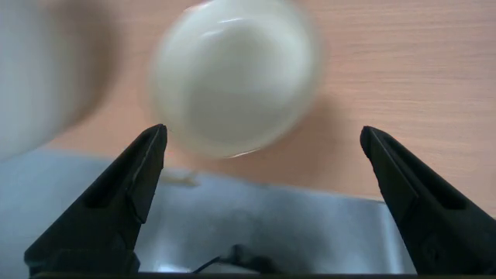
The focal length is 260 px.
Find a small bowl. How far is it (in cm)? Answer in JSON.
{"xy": [232, 77], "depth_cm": 24.5}
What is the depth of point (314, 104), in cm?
21.6
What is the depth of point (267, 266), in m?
0.90
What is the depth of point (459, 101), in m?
0.19
